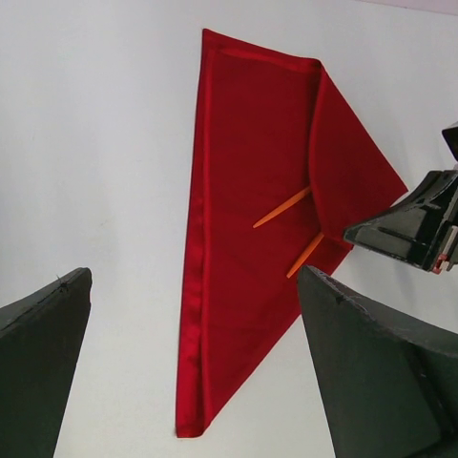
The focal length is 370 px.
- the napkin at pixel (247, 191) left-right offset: right 6.2cm
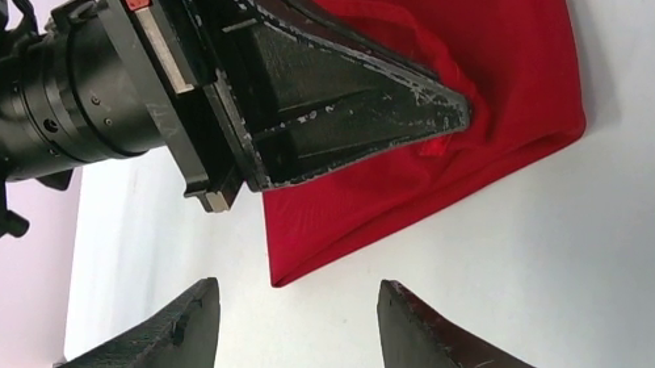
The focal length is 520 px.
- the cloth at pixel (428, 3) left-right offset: right 6.3cm
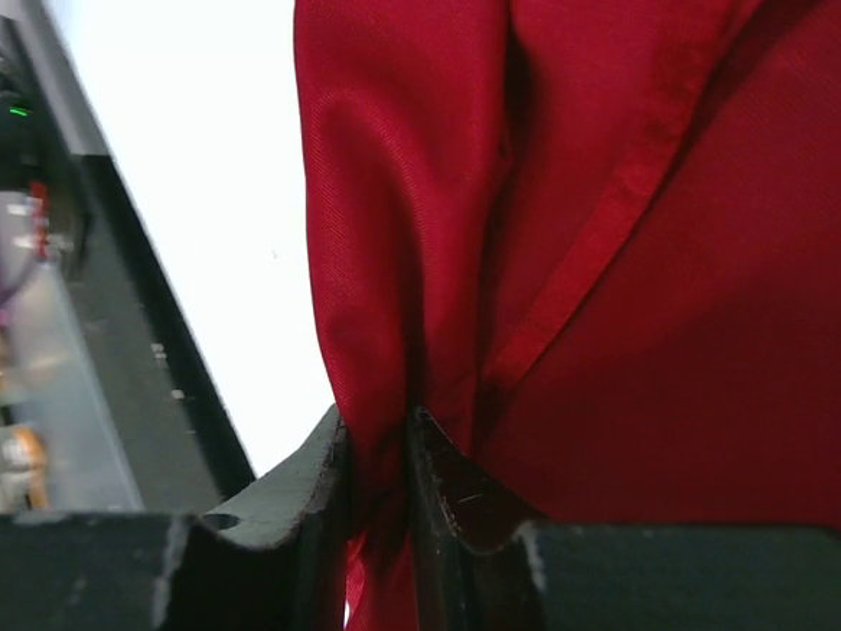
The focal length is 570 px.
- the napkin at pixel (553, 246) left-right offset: right 3.6cm
